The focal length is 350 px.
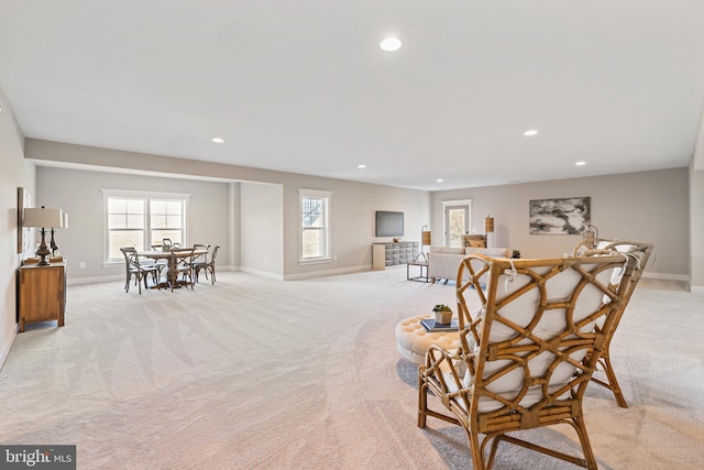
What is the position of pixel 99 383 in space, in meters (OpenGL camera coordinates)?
(-1.97, -1.16, -2.71)

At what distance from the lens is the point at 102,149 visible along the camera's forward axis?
5.46 m

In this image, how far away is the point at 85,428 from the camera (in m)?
2.10

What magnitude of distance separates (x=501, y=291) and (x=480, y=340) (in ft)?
0.75

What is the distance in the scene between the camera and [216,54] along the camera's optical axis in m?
2.56

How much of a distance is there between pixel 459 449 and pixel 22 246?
524 cm

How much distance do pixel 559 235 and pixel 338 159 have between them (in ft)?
22.0

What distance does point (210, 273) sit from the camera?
26.1 feet

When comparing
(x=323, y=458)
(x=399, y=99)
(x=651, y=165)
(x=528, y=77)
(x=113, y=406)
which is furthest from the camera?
(x=651, y=165)

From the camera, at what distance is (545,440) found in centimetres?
199

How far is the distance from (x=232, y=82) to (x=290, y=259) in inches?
210

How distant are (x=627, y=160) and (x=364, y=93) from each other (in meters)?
6.20

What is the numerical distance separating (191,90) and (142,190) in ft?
19.2

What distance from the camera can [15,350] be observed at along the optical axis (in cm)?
338

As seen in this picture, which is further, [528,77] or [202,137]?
[202,137]

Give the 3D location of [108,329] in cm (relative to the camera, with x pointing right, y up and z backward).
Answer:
(-287, -111, -410)

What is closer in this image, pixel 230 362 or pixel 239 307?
pixel 230 362

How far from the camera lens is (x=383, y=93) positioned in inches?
130

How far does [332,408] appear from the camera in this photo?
2.32m

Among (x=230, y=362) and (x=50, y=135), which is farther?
(x=50, y=135)

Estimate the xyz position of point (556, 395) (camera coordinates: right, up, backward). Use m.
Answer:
(0.93, -0.73, -1.59)

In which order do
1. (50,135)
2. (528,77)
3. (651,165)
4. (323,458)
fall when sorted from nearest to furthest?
1. (323,458)
2. (528,77)
3. (50,135)
4. (651,165)

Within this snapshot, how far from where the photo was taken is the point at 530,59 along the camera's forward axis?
8.66 feet
